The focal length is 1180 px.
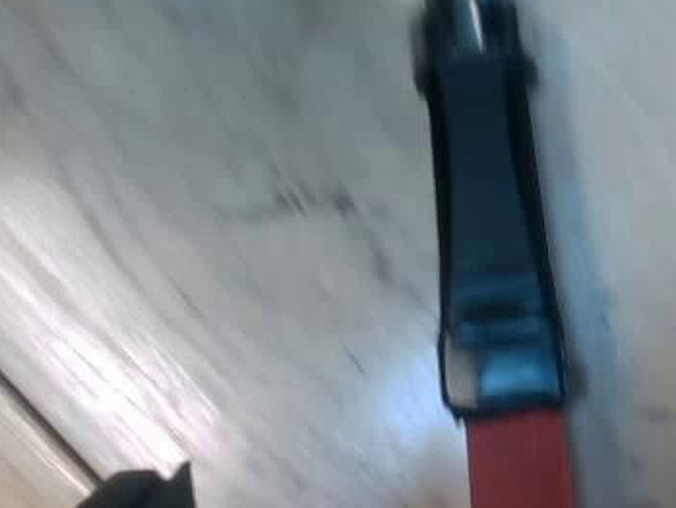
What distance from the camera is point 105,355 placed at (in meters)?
0.271

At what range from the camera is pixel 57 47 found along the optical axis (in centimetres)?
27.8

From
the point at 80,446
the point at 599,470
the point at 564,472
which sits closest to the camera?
the point at 564,472

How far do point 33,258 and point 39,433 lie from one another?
3.9cm

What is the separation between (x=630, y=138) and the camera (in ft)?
0.832

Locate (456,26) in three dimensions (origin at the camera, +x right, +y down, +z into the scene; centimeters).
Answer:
(2.4, -4.6, 23.7)

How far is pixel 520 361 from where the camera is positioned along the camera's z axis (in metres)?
0.226

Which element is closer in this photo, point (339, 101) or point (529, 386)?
point (529, 386)

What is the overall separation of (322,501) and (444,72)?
3.80 inches

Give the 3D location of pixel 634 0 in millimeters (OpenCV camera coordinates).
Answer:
(65, -55, 255)

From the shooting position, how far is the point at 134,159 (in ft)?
0.896

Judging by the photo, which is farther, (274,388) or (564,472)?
(274,388)

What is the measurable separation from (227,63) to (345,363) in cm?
7.3

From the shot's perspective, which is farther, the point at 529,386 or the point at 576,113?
the point at 576,113

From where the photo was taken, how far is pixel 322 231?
0.867 ft

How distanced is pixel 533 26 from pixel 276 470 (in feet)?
0.371

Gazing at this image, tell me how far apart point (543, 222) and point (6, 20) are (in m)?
0.134

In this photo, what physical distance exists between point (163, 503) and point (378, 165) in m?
0.161

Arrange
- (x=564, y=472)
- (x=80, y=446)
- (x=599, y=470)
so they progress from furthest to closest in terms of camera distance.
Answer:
1. (x=80, y=446)
2. (x=599, y=470)
3. (x=564, y=472)

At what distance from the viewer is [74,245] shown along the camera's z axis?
0.274 m

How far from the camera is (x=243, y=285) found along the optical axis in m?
0.267

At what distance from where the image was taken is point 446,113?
23.6cm

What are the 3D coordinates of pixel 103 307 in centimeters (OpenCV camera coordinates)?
(-5.2, 1.2, 27.2)
